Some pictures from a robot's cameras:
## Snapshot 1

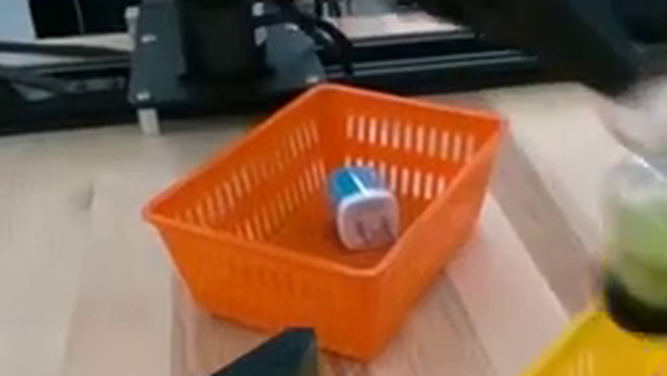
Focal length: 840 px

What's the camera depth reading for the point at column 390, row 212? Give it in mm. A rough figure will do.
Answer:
412 mm
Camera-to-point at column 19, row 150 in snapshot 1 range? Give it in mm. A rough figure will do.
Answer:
545 mm
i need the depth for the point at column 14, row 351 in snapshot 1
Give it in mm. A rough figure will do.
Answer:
373 mm
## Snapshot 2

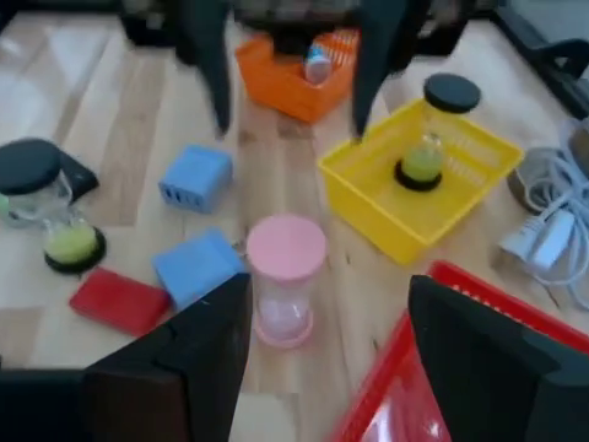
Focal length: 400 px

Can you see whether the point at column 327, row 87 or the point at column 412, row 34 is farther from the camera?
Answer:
The point at column 327, row 87
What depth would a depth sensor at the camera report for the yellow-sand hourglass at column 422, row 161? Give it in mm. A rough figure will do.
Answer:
370 mm
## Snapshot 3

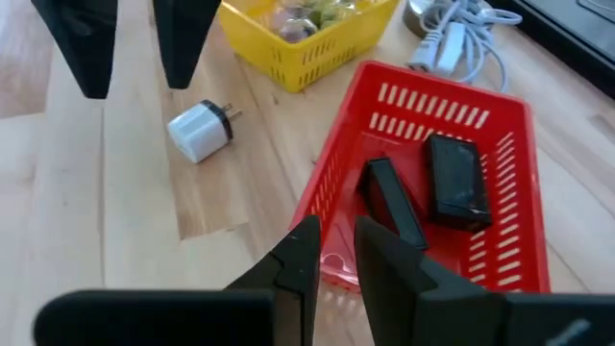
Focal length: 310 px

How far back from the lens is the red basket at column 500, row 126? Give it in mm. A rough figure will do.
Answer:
205 mm
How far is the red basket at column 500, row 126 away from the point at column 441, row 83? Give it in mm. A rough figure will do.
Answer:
48 mm
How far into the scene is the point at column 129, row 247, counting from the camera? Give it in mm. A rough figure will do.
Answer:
188 mm
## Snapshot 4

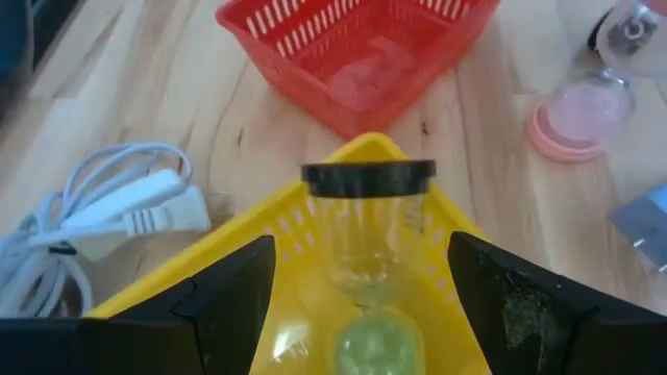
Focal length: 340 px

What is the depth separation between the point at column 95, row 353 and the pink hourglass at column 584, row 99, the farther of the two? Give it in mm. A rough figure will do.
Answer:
140 mm
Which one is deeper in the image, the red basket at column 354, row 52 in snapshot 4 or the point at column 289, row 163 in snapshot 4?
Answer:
The red basket at column 354, row 52 in snapshot 4
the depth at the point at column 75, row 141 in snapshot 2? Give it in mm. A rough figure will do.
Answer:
406 mm
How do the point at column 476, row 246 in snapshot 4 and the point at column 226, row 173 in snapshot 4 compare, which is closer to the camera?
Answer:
The point at column 476, row 246 in snapshot 4
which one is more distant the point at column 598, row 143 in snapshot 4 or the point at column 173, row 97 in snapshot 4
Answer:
The point at column 173, row 97 in snapshot 4
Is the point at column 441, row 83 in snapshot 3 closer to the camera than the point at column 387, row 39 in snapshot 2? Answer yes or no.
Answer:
No
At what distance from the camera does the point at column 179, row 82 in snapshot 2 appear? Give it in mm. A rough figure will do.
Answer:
485 mm
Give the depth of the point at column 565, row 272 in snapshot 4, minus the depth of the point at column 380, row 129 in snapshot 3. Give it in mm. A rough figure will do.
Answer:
-75 mm
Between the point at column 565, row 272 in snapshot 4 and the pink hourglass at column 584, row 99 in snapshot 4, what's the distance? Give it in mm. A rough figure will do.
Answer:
91 mm
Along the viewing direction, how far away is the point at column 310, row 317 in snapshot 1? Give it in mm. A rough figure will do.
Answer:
345 mm
